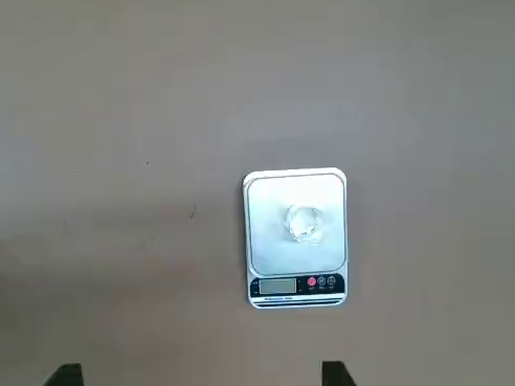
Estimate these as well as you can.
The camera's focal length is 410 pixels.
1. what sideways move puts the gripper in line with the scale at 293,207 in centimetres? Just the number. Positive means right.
9.8
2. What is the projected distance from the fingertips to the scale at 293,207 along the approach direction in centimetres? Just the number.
41.8
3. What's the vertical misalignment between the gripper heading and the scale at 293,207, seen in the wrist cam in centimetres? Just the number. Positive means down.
-2.7
